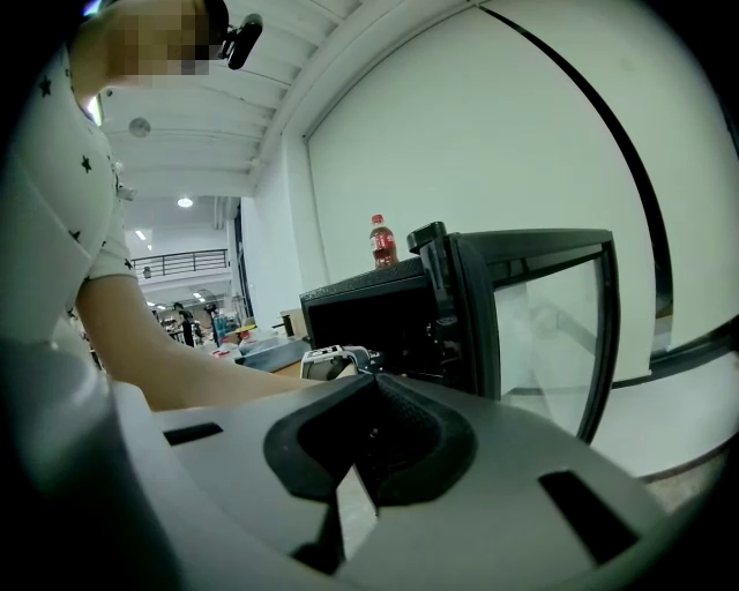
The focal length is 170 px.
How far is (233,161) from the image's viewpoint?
59.55 inches

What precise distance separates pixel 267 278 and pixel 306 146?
56.38 inches

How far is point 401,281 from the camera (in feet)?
0.63

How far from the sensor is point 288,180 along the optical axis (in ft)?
3.86

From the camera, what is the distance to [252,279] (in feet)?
7.90

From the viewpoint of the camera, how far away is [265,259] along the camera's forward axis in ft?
5.80

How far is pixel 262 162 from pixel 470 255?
2.42m

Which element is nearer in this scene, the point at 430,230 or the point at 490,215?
the point at 430,230

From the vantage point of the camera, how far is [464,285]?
0.312 ft

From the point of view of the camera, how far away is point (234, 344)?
1.58 meters

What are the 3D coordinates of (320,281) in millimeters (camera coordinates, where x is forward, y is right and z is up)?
(1252, -383, 62)

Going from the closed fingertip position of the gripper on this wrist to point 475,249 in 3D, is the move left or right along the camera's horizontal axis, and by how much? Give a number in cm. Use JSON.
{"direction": "right", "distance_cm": 6.8}

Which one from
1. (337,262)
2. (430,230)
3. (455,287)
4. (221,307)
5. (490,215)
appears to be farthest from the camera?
(221,307)

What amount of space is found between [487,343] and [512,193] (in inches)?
27.19

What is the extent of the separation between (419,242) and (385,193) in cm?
87.2

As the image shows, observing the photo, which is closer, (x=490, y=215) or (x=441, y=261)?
(x=441, y=261)

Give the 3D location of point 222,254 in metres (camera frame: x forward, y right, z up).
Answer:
(4.783, -5.085, 1.183)

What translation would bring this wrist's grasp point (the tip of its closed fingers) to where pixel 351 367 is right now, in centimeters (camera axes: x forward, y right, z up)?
(14.3, -2.5, -6.5)

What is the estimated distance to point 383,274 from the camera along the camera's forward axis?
0.21 meters

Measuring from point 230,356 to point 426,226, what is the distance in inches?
81.71

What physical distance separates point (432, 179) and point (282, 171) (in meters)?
1.31

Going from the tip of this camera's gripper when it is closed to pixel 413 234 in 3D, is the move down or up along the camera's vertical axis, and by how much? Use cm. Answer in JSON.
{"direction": "up", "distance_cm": 9.6}

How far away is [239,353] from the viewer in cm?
90.7

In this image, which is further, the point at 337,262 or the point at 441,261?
the point at 337,262

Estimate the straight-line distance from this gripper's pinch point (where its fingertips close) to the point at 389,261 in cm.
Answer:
33.1

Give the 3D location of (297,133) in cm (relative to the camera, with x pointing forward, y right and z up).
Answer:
(126.5, -72.2, 150.2)

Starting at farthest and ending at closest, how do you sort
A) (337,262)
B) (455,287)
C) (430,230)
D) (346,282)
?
(337,262)
(346,282)
(430,230)
(455,287)
